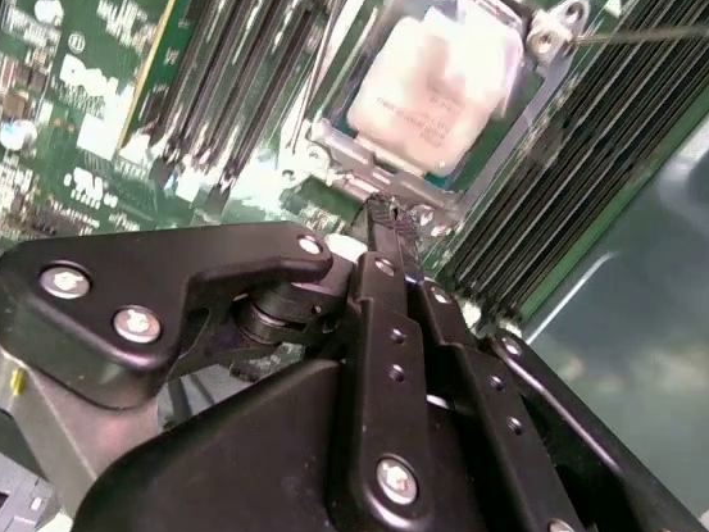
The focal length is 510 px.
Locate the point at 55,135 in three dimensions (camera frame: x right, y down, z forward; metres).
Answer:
(-0.108, -0.047, 0.179)

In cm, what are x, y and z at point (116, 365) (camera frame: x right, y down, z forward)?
(-3.1, 1.3, 6.4)

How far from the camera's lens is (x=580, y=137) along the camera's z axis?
18.3 centimetres

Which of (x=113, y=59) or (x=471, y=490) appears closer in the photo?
(x=471, y=490)

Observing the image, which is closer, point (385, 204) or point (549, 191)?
point (385, 204)

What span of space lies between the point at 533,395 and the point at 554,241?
108mm

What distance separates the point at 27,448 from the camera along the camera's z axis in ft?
0.246

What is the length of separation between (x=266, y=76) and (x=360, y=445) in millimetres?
139

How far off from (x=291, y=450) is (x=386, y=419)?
1.4 centimetres

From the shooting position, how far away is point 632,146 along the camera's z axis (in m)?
0.185

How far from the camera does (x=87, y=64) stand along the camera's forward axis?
0.169 metres

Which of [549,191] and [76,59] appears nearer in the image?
[76,59]

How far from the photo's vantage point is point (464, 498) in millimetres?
75

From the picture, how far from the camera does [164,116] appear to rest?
171 millimetres

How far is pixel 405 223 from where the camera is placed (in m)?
0.157

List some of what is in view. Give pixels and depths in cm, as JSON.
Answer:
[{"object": "cpu", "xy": [435, 82], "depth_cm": 16.7}, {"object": "cover", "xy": [516, 118], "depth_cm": 17.9}]

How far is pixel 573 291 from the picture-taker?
206mm

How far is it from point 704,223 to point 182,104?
6.94 inches
